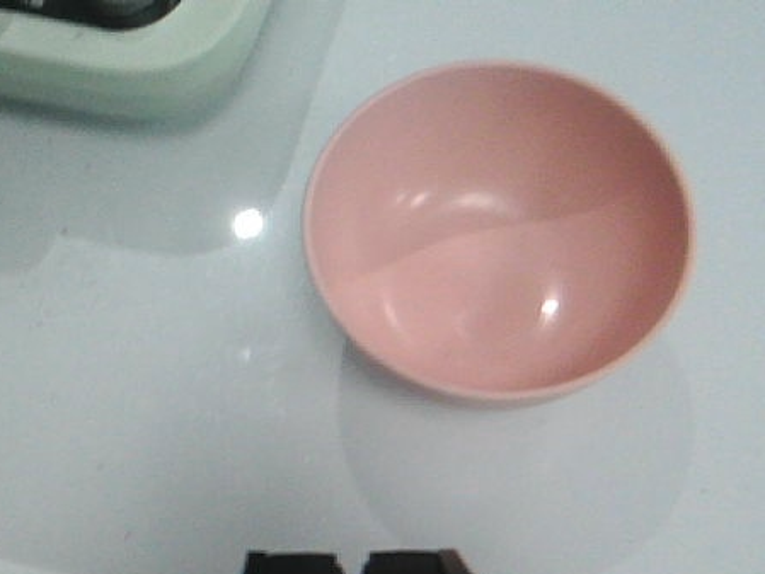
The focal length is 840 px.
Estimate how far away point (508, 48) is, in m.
0.396
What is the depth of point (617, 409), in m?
0.328
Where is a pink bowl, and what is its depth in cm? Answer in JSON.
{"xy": [500, 213], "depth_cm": 34.3}
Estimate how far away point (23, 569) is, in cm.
31.2
